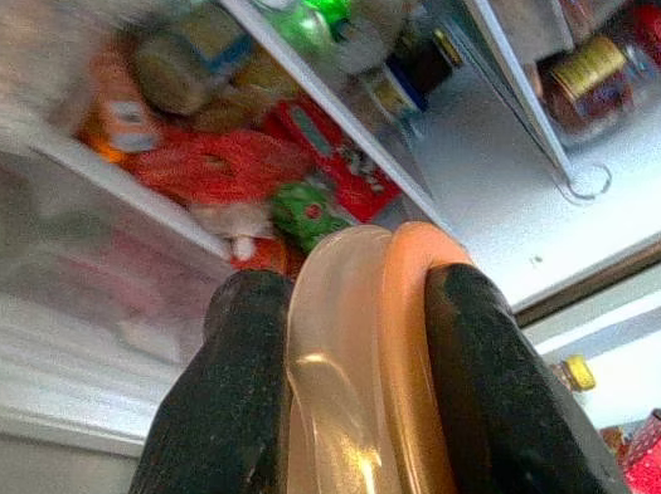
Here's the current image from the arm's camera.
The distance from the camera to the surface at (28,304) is 0.582 metres.
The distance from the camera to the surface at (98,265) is 0.562 metres.
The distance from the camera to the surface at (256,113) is 0.565 metres.
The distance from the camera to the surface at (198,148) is 0.515 metres.
